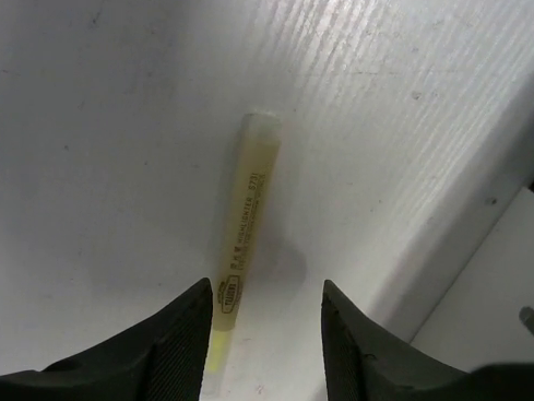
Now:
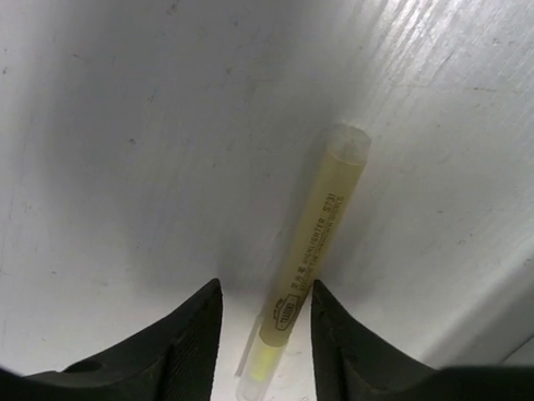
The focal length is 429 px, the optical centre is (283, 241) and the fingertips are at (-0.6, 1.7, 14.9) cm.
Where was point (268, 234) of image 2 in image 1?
[203, 221]
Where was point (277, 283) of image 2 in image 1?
[218, 267]
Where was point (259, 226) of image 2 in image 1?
[194, 215]
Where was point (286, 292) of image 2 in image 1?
[227, 273]
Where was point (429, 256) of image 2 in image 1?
[349, 225]
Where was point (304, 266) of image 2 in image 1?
[239, 245]
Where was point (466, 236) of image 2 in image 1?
[376, 203]
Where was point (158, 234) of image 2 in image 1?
[100, 237]
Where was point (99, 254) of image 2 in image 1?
[42, 265]
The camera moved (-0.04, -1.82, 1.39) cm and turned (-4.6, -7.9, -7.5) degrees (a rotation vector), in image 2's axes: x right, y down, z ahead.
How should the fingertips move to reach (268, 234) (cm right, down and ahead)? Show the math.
Match in image 1: (203, 221)
Lens distortion: small
With the camera's turn undone = (203, 221) rotated by (4.6, 7.9, 7.5) degrees = (268, 181)
Shift in y = 181 - 234 = -53 px
Pixels from centre = 181 - 241 = -60 px
Depth = (focal length * move down - pixels from centre * move ahead) / shift = (429 * (-1.82) - (-60) * 1.39) / (-53) = (-780.78 - (-83.4)) / (-53) = -697.38 / (-53) = 13.2 cm
Right of the camera = (x - centre x) * depth / focal length = (268 - 283) * 13.2 / 429 = -0.5 cm
Down from the camera = (y - centre y) * depth / focal length = (234 - 241) * 13.2 / 429 = -0.2 cm
From the fingertips = (right, down, depth) - fingertips = (-0.5, -0.2, 13.2) - (-0.6, 1.7, 14.9) = (0.1, -1.9, -1.7) cm
Between the fingers? no
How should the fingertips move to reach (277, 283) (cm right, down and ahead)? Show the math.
Match in image 1: (218, 267)
Lens distortion: small
With the camera's turn undone = (218, 267) rotated by (4.6, 7.9, 7.5) degrees = (277, 228)
Shift in y = 228 - 283 = -55 px
Pixels from centre = 228 - 241 = -13 px
Depth = (focal length * move down - pixels from centre * move ahead) / shift = (429 * (-1.82) - (-13) * 1.39) / (-55) = (-780.78 - (-18.07)) / (-55) = -762.71 / (-55) = 13.9 cm
Right of the camera = (x - centre x) * depth / focal length = (277 - 283) * 13.9 / 429 = -0.2 cm
Down from the camera = (y - centre y) * depth / focal length = (283 - 241) * 13.9 / 429 = 1.4 cm
From the fingertips = (right, down, depth) - fingertips = (-0.2, 1.4, 13.9) - (-0.6, 1.7, 14.9) = (0.4, -0.3, -1.0) cm
Between the fingers? maybe
